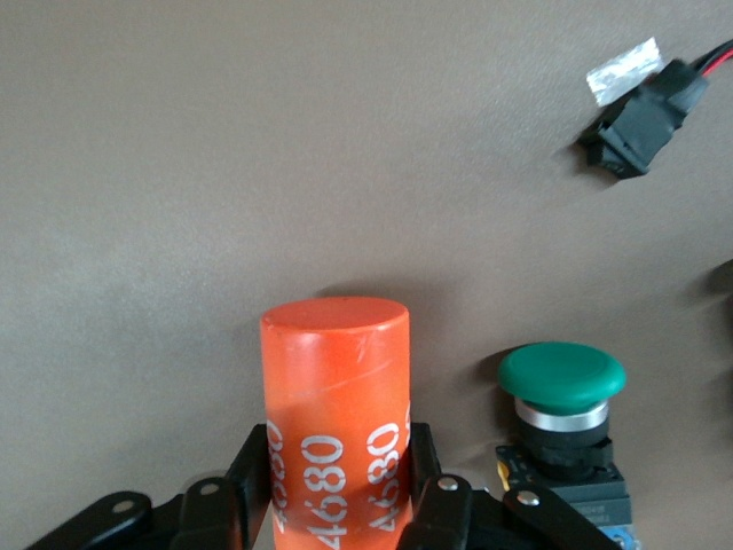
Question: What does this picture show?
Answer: A black gripper is around an orange cylinder with white printing, with a green push button and a black connector with wires nearby on a plain greyish-beige surface.

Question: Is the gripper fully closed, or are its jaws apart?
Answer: Jaws apart, around an object

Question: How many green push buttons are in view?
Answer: One

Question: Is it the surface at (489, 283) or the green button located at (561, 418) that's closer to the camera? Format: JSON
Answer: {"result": "green button located at (561, 418)"}

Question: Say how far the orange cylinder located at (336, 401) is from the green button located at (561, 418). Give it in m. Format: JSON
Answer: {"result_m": 0.072}

